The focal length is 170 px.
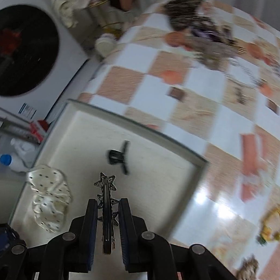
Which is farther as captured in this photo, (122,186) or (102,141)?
(102,141)

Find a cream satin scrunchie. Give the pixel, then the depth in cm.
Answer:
(50, 200), 17.8 cm

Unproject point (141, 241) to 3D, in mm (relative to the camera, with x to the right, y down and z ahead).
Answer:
(2, 48, 70)

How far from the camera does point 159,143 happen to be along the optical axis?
0.21m

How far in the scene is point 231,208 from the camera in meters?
0.18

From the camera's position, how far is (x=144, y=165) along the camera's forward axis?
0.21m

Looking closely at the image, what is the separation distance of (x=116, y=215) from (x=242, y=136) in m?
0.20

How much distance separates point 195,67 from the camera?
0.25m

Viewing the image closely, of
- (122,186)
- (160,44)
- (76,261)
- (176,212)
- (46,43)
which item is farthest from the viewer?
(46,43)

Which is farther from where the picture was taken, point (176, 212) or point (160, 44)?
point (160, 44)

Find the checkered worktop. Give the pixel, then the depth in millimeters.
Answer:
(206,108), 231 millimeters

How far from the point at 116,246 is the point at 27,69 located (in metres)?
0.87

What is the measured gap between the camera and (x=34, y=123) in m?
0.75

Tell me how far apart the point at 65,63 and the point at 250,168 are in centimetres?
102.4

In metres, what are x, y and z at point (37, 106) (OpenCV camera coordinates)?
(-0.582, -0.214, 0.830)

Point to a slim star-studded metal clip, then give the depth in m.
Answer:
[108,208], 0.118 m

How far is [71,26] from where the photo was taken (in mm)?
676

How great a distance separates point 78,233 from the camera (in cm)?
7.3

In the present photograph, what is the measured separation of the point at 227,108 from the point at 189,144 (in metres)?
0.09

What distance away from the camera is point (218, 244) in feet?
0.56
